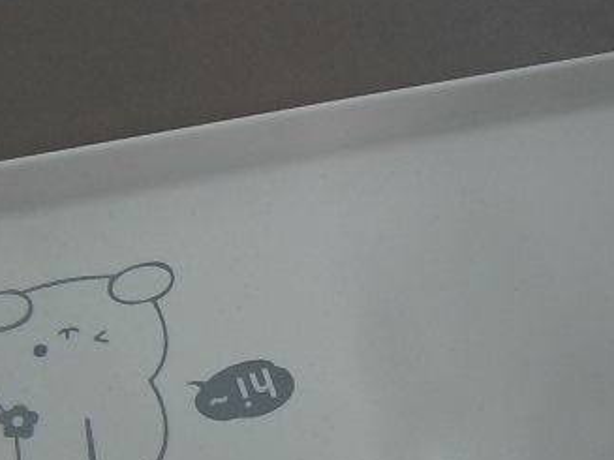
(1) How far is pixel (175,276) from pixel (567,301)?
1) 18cm
2) 27cm
3) 12cm
Solution: 3)
(2) Depth estimate for pixel (346,74), please.
1) 6cm
2) 13cm
3) 3cm
4) 29cm
Solution: 4)
(3) depth from camera for pixel (517,372)
1) 55cm
2) 118cm
3) 25cm
4) 12cm
Solution: 3)
(4) Tell me the distance from the camera to pixel (175,276).
1) 26cm
2) 12cm
3) 39cm
4) 18cm
Solution: 1)
(5) From this vantage point, how far off is pixel (415,222)?
1) 15cm
2) 27cm
3) 8cm
Solution: 2)
(6) Find the depth of pixel (350,383).
1) 25cm
2) 99cm
3) 50cm
Solution: 1)
